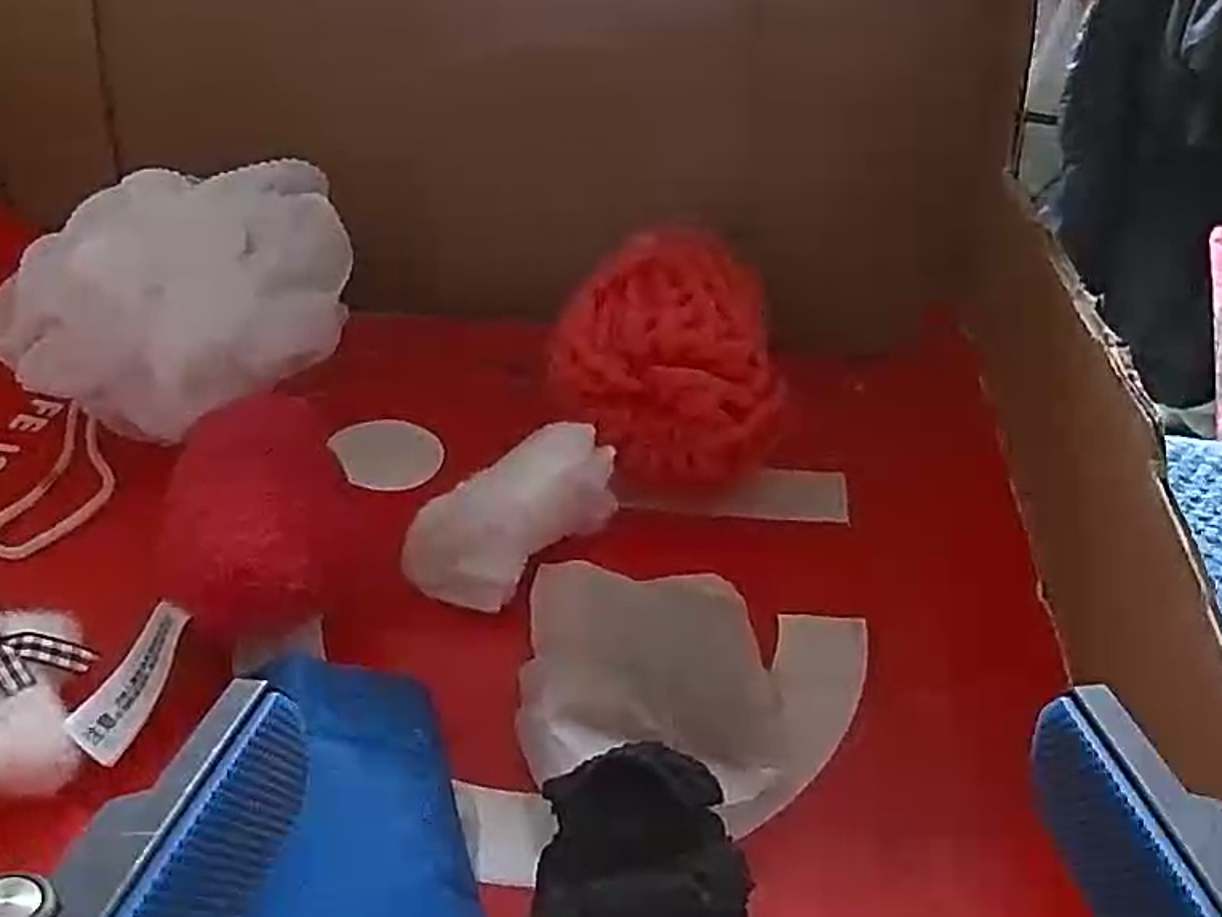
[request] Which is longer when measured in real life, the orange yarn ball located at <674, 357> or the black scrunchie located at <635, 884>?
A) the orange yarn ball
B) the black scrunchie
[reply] A
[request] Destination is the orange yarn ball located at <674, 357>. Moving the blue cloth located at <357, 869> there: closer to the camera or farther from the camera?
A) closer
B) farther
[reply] B
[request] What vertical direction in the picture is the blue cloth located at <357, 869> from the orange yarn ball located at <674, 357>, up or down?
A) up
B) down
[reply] B
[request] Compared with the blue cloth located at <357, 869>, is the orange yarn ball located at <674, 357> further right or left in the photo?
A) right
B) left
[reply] A
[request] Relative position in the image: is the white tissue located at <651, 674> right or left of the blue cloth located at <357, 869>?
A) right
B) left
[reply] A
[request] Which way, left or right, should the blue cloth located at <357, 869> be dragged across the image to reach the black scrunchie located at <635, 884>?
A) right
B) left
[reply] A
